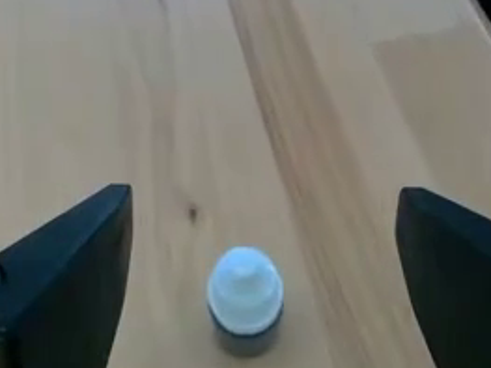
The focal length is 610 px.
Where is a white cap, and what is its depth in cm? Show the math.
Position in the image: (245, 288)
Endpoints: (208, 291), (282, 291)
Span in pixels = 282 - 208 = 74 px
Real span ≈ 1.7 cm
Depth = focal length · real span / span in pixels = 610 · 1.7 / 74 = 14.0 cm
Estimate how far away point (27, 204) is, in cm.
19.3
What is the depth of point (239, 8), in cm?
23.8
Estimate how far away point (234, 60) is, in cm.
22.3
